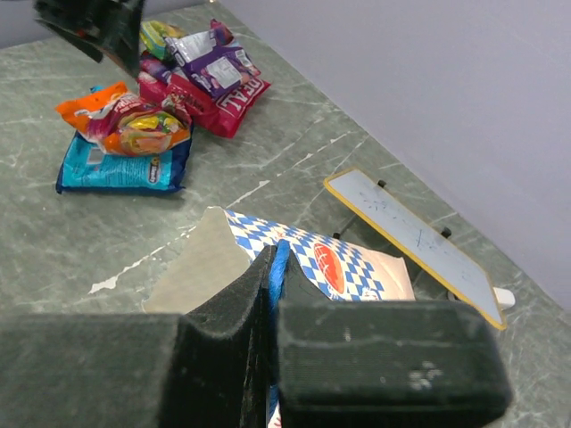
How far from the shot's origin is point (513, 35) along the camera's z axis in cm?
50.2

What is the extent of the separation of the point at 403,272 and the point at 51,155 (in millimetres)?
551

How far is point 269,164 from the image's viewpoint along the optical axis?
2.121 feet

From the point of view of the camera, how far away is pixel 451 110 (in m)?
0.619

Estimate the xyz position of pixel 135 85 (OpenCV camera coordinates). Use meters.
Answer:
(-0.301, -0.242, 0.666)

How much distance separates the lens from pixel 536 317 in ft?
2.026

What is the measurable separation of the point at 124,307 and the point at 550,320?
0.707 metres

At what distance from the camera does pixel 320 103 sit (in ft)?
2.540

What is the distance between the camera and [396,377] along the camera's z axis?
3.8cm

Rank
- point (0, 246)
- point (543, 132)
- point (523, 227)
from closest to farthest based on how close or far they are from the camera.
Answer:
point (0, 246) → point (543, 132) → point (523, 227)

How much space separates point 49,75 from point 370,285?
0.673m

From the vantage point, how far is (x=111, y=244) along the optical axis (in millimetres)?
498

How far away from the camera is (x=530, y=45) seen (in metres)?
0.494

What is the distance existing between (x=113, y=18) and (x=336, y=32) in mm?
469

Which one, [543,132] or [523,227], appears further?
[523,227]

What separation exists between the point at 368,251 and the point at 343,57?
487 mm

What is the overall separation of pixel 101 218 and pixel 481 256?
0.661 meters

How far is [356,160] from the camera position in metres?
0.707

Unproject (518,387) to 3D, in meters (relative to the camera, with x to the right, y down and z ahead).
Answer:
(0.353, 0.274, 0.540)

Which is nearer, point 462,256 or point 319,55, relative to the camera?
point 462,256

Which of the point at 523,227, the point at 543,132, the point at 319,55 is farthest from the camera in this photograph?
the point at 319,55

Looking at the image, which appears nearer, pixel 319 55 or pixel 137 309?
pixel 137 309

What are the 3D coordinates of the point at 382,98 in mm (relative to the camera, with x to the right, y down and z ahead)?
(182, -228, 705)
